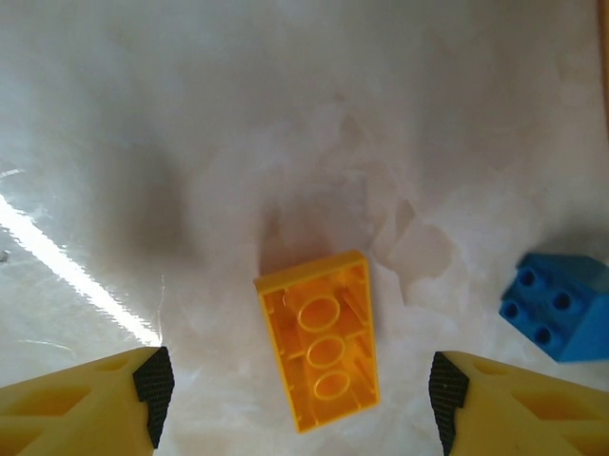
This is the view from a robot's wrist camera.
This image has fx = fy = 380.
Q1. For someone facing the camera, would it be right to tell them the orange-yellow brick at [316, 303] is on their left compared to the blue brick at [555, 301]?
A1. no

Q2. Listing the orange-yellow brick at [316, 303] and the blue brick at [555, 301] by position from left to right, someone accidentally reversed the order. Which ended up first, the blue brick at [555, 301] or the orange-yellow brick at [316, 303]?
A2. the blue brick

